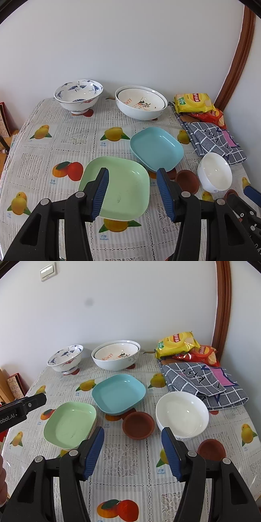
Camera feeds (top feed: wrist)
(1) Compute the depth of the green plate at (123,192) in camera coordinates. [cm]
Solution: Roughly 24.1 cm.
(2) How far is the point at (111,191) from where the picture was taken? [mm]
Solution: Roughly 239 mm.
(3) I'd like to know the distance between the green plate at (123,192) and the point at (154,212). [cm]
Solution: Roughly 8.3 cm.
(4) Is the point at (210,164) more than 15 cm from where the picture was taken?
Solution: Yes.
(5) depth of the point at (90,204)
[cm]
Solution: Roughly 6.3 cm.
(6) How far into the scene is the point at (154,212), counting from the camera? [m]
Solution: Roughly 0.223 m.
